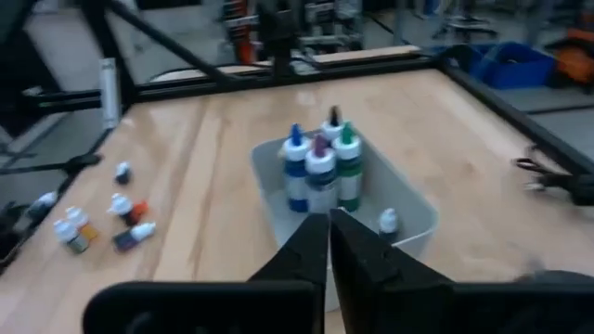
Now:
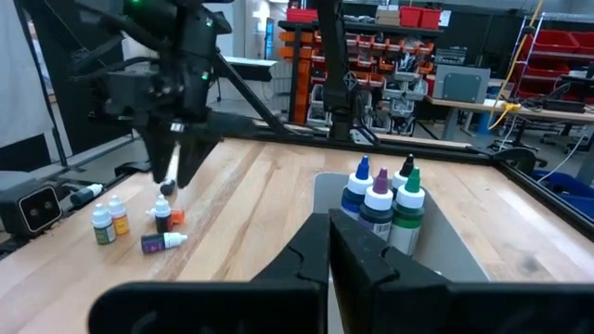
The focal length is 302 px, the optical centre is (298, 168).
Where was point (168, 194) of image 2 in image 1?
[125, 182]
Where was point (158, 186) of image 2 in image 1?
[112, 177]
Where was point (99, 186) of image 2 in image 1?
[51, 195]
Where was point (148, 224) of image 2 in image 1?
[115, 221]
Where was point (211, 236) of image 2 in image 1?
[178, 216]
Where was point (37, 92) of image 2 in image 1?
out of view
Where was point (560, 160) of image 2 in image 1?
[508, 25]
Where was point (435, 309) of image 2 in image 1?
on the gripper
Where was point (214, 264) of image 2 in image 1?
[188, 244]
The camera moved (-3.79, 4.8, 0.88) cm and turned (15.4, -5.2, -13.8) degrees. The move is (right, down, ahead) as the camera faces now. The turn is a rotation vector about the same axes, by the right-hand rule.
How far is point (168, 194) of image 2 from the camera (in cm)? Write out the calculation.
Same point in image 1: (125, 182)
Lens distortion: small
Without the rotation = (125, 182) rotated by (-15.4, 5.2, 13.8) degrees = (147, 224)
Disparity in y = 224 − 194 = 30 px
Pixels from centre = 224 − 168 = 56 px
Depth = (focal length × move down − pixels from centre × move ahead) / disparity = (302 × 4.8 − 56 × 0.88) / 30 = (1449.6 − 49.28) / 30 = 1400.32 / 30 = 46.7 cm
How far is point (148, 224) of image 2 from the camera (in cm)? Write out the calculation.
Same point in image 1: (115, 221)
Lens distortion: small
Without the rotation = (115, 221) rotated by (-15.4, 5.2, 13.8) degrees = (123, 260)
Disparity in y = 260 − 224 = 36 px
Pixels from centre = 260 − 168 = 92 px
Depth = (focal length × move down − pixels from centre × move ahead) / disparity = (302 × 4.8 − 92 × 0.88) / 36 = (1449.6 − 80.96) / 36 = 1368.64 / 36 = 38.0 cm
